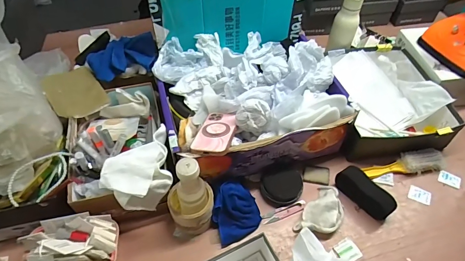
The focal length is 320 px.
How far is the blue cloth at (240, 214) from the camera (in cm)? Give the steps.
Edge pixels: (223, 181), (243, 238)
True span parallel to the image plane ~ 12.5 cm
Span in the image = sqrt((243 - 223)**2 + (238 - 181)**2) = 60 px
Depth = focal length * true span / span in the image = 320 * 12.5 / 60 = 66.7 cm
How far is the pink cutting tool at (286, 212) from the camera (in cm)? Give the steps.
Edge pixels: (262, 220), (305, 202)
True span parallel to the image plane ~ 10.0 cm
Span in the image = sqrt((305 - 262)**2 + (220 - 202)**2) = 47 px
Depth = focal length * true span / span in the image = 320 * 10.0 / 47 = 68.1 cm
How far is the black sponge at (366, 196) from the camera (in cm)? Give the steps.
Edge pixels: (340, 171), (390, 214)
True span parallel to the image plane ~ 14.3 cm
Span in the image = sqrt((390 - 340)**2 + (214 - 171)**2) = 66 px
Depth = focal length * true span / span in the image = 320 * 14.3 / 66 = 69.3 cm
